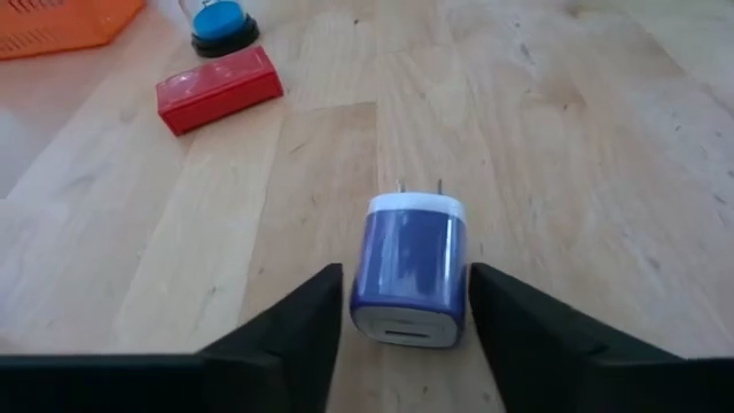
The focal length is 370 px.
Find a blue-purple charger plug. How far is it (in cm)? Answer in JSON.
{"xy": [410, 270], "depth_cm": 9.0}
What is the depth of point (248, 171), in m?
0.167
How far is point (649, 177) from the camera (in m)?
0.132
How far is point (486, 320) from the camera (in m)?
0.093
